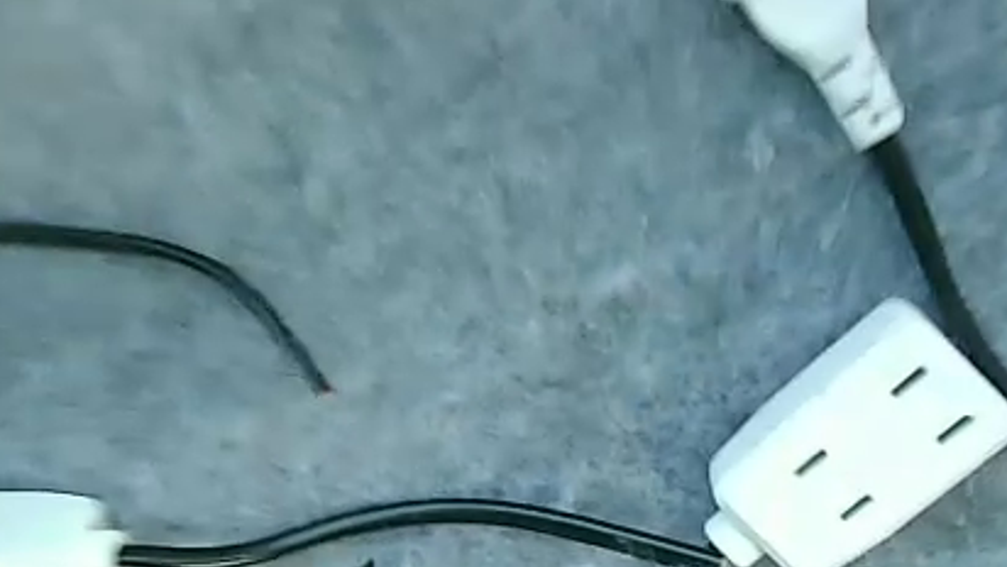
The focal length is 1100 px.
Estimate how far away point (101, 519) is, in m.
0.248
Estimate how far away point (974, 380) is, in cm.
20.2
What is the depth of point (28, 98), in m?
0.233
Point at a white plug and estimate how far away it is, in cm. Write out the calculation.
Pixel: (893, 416)
Edges: (728, 556), (963, 358)
Size in pixels = √((963 - 728)² + (556 - 358)²) = 307 px
Actual size ≈ 5.8 cm
Depth = focal length · actual size / size in pixels = 1100 · 5.8 / 307 = 20.8 cm
